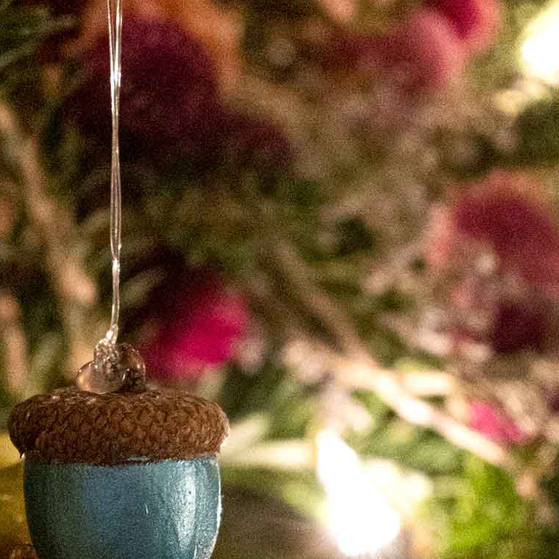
Measured in 3D, the distance from the acorn ornament at (121, 484) to the brown acorn cap at (116, 426) is 0.7 cm.
The distance from the camera to the pink dried flower at (501, 263) is 36.8 cm.
The acorn ornament is at a depth of 19.7 cm.
From the lens, the brown acorn cap is about 19.6 cm away.
In this photo, of pixel (176, 96) and pixel (165, 540), the more distant one is pixel (176, 96).
In the comparison between pixel (116, 407) and pixel (138, 96), the closer to the camera is pixel (116, 407).
